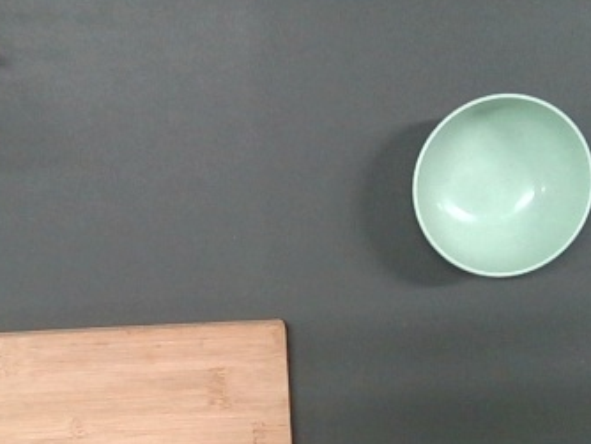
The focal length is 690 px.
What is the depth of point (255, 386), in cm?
57.3
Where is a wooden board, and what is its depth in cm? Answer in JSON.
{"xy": [140, 441], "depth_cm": 58.2}
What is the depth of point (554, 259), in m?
0.57
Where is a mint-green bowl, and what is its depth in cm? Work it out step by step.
Pixel: (505, 170)
Endpoints: (437, 251), (568, 120)
Size in pixels = sqrt((568 - 437)**2 + (251 - 120)**2) = 185 px
True size ~ 13.5 cm
Depth = focal length * true size / size in pixels = 690 * 13.5 / 185 = 50.4 cm
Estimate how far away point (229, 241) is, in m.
0.57
